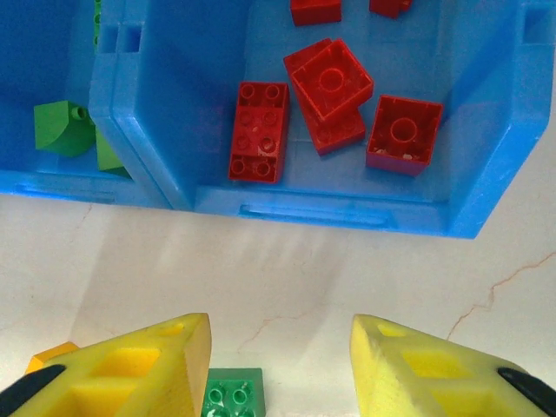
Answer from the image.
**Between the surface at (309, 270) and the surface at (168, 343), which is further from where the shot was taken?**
the surface at (309, 270)

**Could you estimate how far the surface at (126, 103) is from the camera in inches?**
about 5.3 in

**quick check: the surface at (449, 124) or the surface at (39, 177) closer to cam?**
the surface at (449, 124)

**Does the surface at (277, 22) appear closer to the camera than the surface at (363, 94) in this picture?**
no

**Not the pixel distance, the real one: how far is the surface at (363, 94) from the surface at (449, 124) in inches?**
about 1.9 in

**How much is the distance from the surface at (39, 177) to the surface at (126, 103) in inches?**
about 4.9 in

